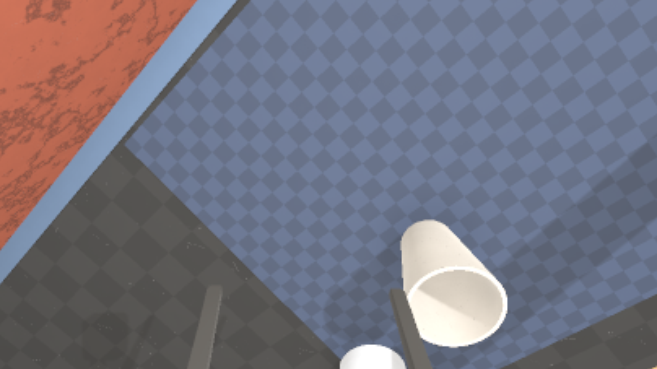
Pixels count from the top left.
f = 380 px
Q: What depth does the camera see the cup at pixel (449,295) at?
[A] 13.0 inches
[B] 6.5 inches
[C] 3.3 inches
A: [A] 13.0 inches
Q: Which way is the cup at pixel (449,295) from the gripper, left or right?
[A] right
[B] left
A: [A] right
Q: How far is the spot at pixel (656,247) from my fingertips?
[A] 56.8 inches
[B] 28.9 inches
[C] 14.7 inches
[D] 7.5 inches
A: [C] 14.7 inches
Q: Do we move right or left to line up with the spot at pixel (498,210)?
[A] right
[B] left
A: [A] right
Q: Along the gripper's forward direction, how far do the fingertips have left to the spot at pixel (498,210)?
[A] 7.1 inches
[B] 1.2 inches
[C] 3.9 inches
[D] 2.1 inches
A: [A] 7.1 inches
